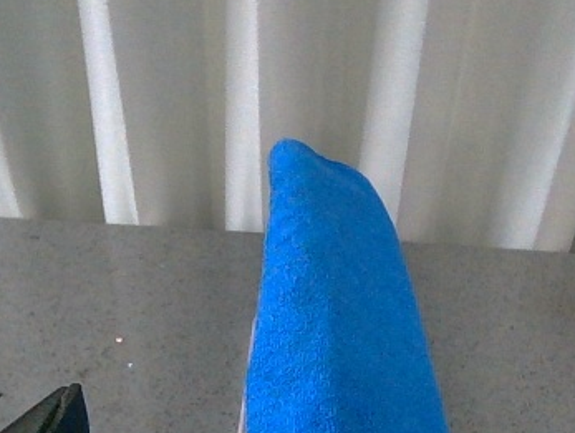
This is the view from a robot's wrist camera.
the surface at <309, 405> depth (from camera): 0.300 m
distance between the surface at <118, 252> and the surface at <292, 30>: 0.285 m
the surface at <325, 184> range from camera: 0.488 m
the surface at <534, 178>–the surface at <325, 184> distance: 0.321 m
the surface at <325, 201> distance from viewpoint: 0.465 m
